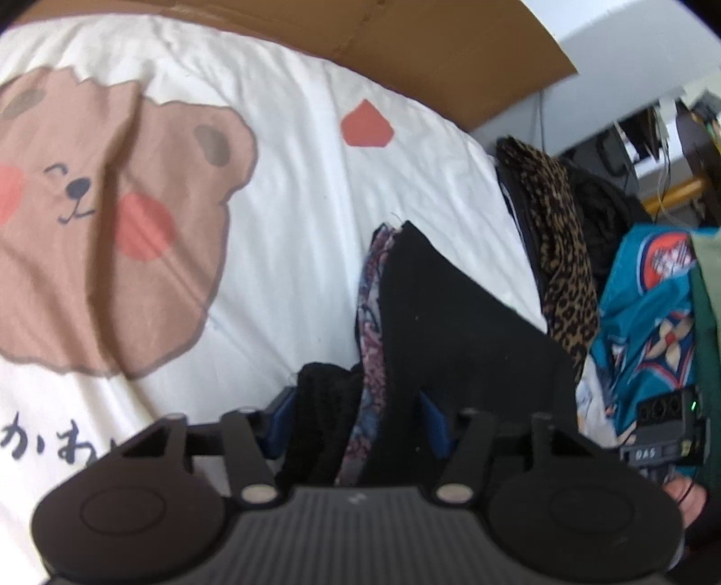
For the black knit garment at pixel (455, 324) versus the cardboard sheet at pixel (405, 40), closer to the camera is the black knit garment.
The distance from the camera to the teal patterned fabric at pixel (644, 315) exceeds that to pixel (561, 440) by 36.4 cm.
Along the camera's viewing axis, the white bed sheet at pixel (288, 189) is 19.2 cm out.
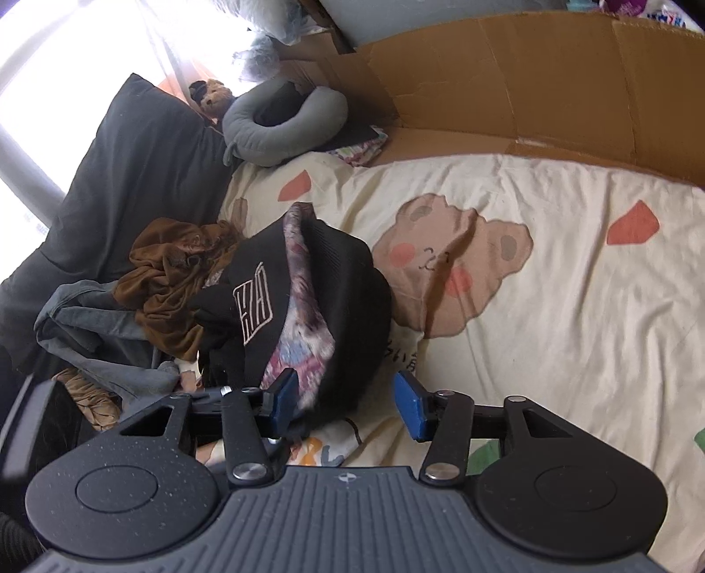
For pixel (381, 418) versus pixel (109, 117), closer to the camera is pixel (381, 418).
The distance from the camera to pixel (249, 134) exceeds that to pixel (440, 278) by 23.3 cm.
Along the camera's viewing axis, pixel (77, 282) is 52.1 cm out.
